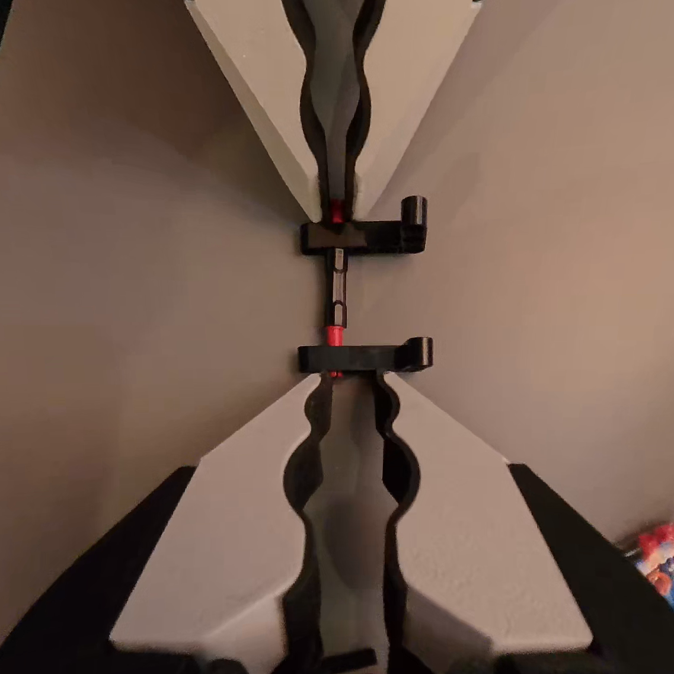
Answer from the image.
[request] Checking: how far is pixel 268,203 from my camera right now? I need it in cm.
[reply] 16.7 centimetres
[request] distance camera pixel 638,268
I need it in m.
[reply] 0.160 metres
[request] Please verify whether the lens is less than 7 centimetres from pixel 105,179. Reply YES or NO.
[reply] NO
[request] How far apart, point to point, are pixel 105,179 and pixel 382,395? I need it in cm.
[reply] 11.8 centimetres
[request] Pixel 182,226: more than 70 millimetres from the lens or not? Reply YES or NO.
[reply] YES
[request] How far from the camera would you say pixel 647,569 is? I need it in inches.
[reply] 5.4 inches
